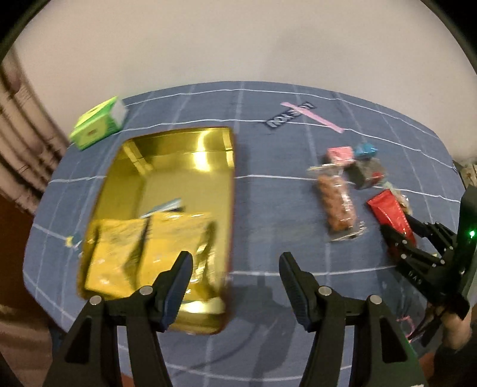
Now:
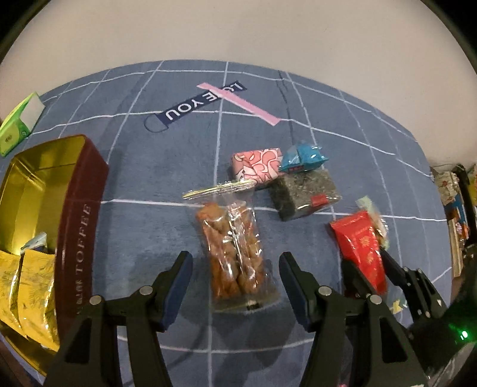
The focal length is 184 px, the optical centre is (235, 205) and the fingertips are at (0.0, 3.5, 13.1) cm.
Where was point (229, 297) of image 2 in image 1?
[340, 229]
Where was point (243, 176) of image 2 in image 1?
[335, 161]
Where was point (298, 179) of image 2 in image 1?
[364, 163]
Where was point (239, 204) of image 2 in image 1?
[338, 176]
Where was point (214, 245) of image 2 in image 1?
[330, 199]
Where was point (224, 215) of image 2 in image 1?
[333, 182]
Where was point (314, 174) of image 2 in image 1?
[372, 161]
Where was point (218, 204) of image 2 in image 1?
[328, 176]
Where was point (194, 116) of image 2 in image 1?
[290, 125]
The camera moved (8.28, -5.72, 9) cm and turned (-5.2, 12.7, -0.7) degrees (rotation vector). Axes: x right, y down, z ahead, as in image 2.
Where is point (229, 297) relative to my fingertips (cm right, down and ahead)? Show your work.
In image 1: (340, 229)
Lens distortion: noticeable, but triangulation still works here
With the camera's turn undone = (340, 229) rotated by (5.2, -12.7, 0.7) degrees = (291, 212)
Disparity in y = 212 - 297 = -85 px
Pixels from centre = 212 - 205 = 7 px
Depth = (focal length · move down - pixels from centre · move ahead) / disparity = (184 · (-5.72) - 7 · 9) / (-85) = (-1052.48 - 63) / (-85) = -1115.48 / (-85) = 13.1 cm
Right of the camera ≈ -0.5 cm
Down from the camera ≈ 7.2 cm
From the fingertips = (right, down, depth) - fingertips = (-0.5, 7.2, 13.1) - (0.0, 3.5, 13.1) = (-0.5, 3.7, 0.0) cm
Between the fingers? no
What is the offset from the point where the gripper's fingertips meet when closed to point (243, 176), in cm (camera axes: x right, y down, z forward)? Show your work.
In image 1: (335, 161)
Lens distortion: too large to triangulate
Depth ≈ 15.3 cm
Right of the camera = (x - centre x) · depth / focal length = (243 - 235) · 15.3 / 184 = 0.7 cm
Down from the camera = (y - centre y) · depth / focal length = (176 - 205) · 15.3 / 184 = -2.4 cm
From the fingertips = (right, down, depth) - fingertips = (0.7, -2.4, 15.3) - (0.0, 3.5, 13.1) = (0.7, -5.9, 2.2) cm
Between the fingers? no
